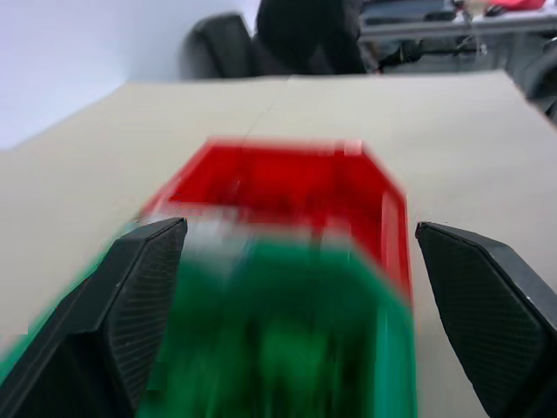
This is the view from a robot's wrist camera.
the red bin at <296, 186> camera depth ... 321 mm
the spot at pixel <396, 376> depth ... 160 mm
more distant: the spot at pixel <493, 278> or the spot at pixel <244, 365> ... The spot at pixel <244, 365>
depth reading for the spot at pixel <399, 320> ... 182 mm
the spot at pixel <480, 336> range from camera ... 72 mm
